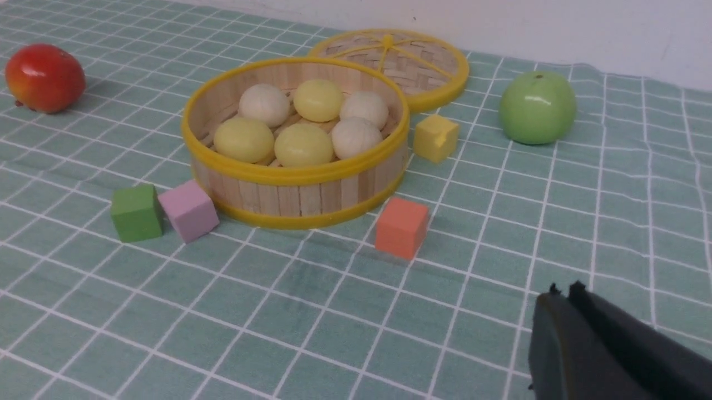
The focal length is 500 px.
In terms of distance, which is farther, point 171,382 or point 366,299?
point 366,299

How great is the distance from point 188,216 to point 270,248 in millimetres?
76

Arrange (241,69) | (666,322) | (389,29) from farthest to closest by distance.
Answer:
(389,29) → (241,69) → (666,322)

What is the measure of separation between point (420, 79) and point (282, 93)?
20.3cm

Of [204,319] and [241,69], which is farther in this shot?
[241,69]

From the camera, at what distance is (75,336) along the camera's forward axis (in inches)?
14.91

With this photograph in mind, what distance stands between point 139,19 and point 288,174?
661 mm

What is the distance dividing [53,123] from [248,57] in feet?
0.92

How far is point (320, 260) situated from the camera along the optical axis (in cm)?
43.8

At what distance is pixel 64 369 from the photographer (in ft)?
1.17

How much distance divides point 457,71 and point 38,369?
561mm

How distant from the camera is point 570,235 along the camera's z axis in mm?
462

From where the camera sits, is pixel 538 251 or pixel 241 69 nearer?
pixel 538 251

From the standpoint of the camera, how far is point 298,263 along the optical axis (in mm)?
436

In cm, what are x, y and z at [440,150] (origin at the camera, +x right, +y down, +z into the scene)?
(7.9, -6.3, 53.9)

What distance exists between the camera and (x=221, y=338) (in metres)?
0.38

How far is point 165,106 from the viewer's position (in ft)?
2.19

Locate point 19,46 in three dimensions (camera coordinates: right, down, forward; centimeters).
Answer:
(-55.6, -26.1, 80.7)

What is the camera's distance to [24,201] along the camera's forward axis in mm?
510

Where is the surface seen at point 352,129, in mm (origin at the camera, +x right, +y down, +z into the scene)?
(-13, -76, 478)

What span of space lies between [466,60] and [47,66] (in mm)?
548

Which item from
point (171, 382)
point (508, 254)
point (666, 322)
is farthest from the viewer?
point (508, 254)

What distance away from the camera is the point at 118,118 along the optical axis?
25.32 inches
